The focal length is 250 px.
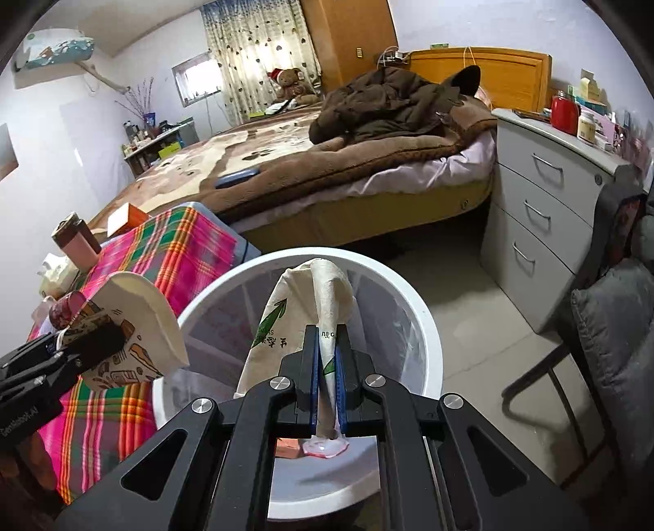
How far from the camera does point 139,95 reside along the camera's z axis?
1677 mm

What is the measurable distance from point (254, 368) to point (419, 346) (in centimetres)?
11.4

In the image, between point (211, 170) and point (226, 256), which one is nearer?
point (226, 256)

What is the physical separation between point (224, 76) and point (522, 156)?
2.616 meters

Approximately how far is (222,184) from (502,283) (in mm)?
961

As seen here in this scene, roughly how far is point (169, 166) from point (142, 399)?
1.478 metres

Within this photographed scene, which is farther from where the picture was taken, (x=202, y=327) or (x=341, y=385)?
(x=202, y=327)

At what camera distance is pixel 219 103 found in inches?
80.91

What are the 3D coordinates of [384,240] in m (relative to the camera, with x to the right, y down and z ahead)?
(0.262, -0.128, 1.009)

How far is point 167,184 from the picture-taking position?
89.6cm

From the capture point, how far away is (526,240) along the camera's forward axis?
0.534m

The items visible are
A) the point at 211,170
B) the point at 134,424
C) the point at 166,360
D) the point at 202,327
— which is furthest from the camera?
the point at 211,170

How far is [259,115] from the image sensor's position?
6.661 ft

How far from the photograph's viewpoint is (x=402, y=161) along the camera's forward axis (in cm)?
58.0

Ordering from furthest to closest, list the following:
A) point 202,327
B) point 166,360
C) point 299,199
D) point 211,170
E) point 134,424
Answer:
point 211,170
point 299,199
point 202,327
point 134,424
point 166,360

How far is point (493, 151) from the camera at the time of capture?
52.9cm

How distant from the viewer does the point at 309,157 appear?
593 mm

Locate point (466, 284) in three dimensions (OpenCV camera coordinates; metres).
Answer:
(0.512, 0.044, 0.779)

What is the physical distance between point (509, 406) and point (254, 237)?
82.5 cm

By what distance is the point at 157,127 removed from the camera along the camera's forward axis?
192.3 centimetres

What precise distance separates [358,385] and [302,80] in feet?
8.895

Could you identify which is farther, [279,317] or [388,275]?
[388,275]

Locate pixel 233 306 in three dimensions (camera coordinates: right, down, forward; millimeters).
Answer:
(-95, 38, 264)
